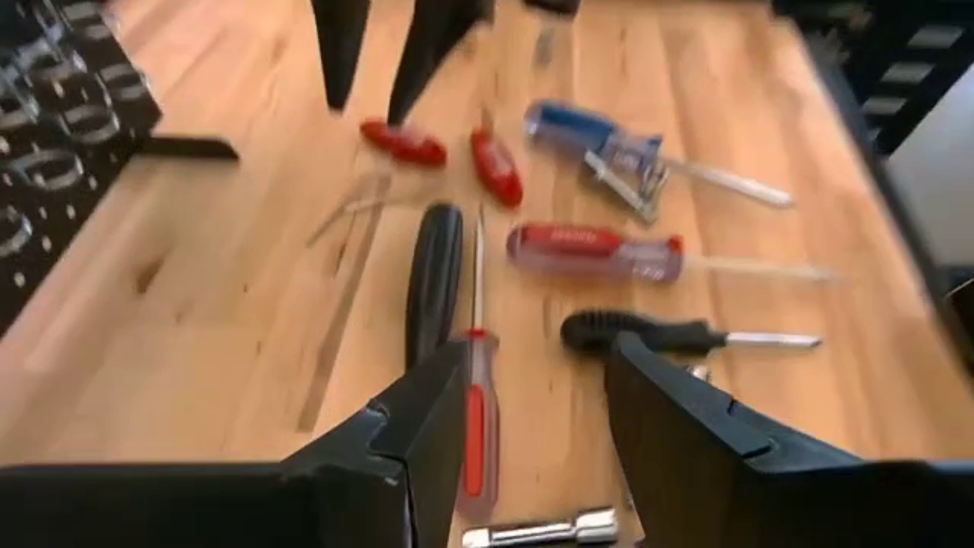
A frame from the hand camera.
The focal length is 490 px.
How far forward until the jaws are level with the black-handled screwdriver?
roughly 6.8 in
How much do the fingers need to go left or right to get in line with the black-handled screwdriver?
left 1.7 in
